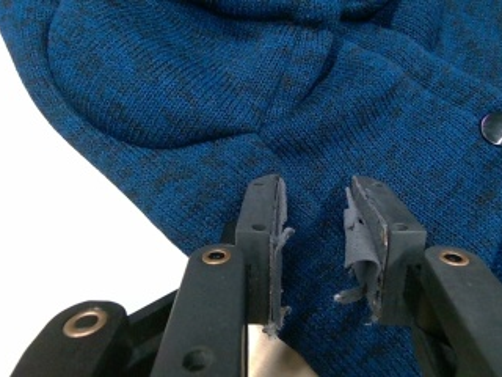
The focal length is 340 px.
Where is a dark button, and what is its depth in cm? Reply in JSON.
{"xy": [498, 128], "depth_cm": 10.1}
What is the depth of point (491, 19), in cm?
13.5
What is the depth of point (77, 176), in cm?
12.2
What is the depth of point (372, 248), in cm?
8.1
